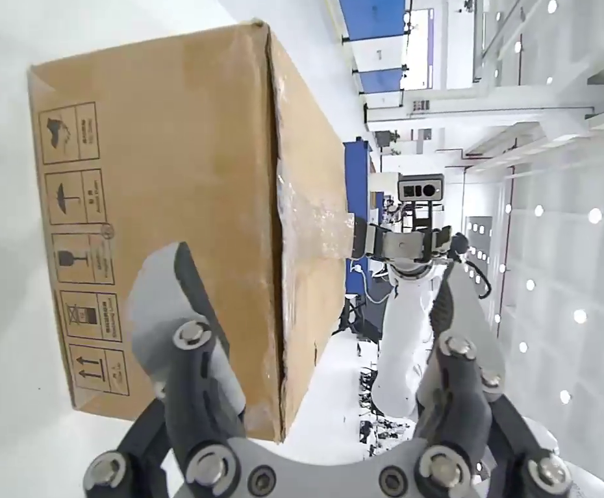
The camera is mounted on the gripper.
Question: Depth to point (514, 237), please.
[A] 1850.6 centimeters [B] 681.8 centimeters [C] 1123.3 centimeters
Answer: B

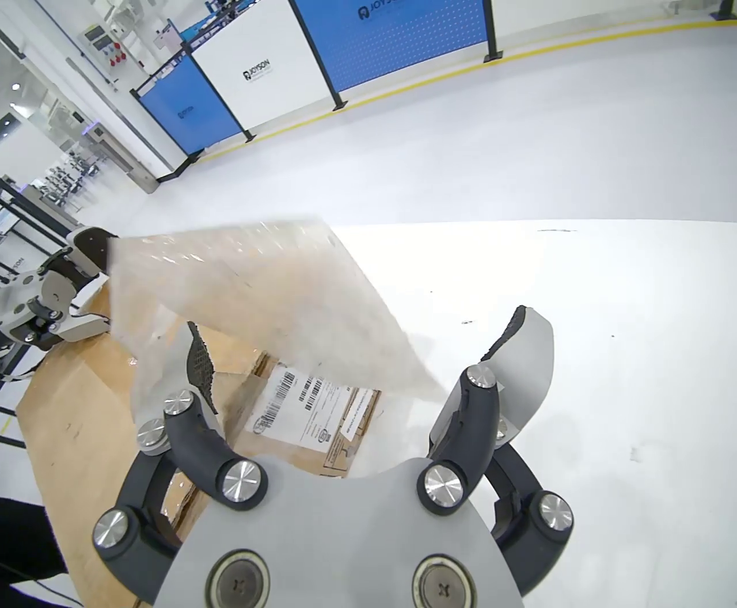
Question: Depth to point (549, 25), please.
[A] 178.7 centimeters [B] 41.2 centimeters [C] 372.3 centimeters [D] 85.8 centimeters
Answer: A

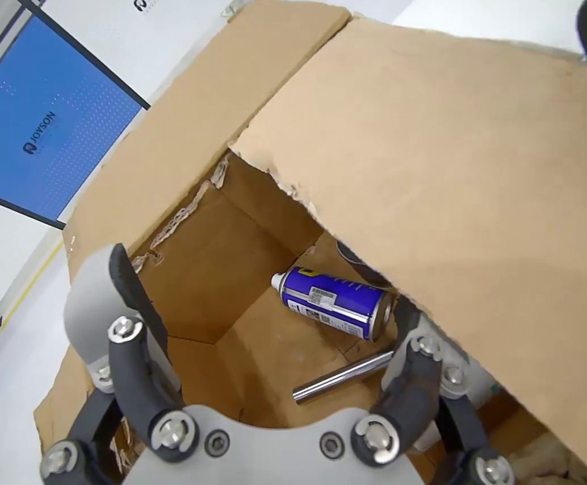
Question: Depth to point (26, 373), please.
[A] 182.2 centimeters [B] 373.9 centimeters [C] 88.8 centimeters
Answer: A

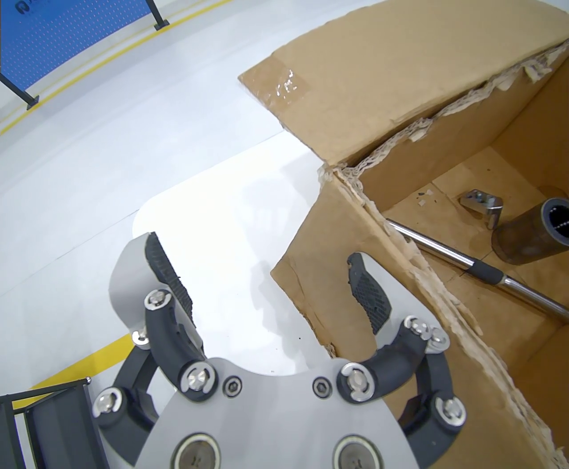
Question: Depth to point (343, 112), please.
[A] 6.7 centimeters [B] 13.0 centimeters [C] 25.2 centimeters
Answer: B

